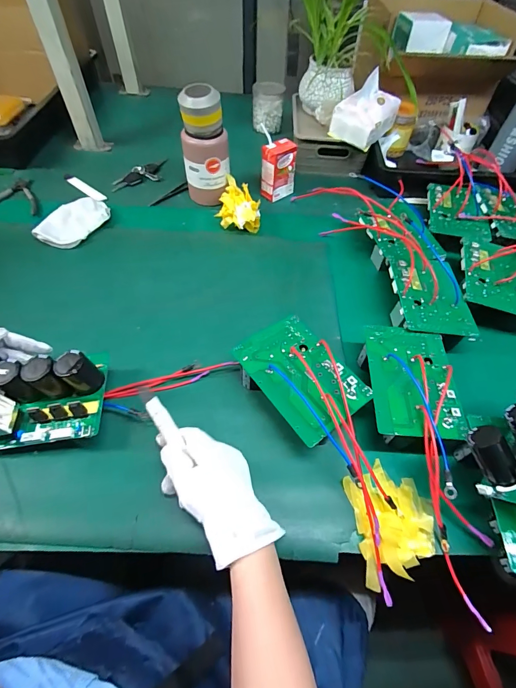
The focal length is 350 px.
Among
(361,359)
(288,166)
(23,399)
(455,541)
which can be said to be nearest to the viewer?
(455,541)

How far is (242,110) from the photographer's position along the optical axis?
0.908m

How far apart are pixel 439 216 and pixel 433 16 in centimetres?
62.0

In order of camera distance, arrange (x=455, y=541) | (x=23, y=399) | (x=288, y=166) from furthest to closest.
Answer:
(x=288, y=166) → (x=23, y=399) → (x=455, y=541)

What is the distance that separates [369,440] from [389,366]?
0.100 m

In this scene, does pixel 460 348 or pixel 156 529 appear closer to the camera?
pixel 156 529

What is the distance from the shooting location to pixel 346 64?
2.335 feet

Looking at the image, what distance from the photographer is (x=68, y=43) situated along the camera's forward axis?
0.671 metres

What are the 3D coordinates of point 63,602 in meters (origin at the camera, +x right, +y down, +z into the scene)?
(-0.234, 0.310, 0.453)

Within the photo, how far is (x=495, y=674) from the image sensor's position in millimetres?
747

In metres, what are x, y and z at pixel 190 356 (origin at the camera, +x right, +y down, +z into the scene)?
(-0.096, 0.015, 0.512)

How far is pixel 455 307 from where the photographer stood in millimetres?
512

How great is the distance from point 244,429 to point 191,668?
266 millimetres

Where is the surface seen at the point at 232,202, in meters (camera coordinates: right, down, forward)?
(-0.048, -0.275, 0.655)

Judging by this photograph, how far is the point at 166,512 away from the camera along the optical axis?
40.6cm

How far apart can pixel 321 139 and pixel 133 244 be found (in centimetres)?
46.0

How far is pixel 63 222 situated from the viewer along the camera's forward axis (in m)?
0.632

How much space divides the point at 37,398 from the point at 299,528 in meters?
0.345

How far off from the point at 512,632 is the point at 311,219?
0.892 meters

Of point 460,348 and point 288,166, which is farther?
point 288,166

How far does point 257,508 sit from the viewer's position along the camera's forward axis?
14.29 inches

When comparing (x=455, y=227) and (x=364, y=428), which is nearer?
(x=364, y=428)

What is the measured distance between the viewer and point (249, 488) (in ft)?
1.218
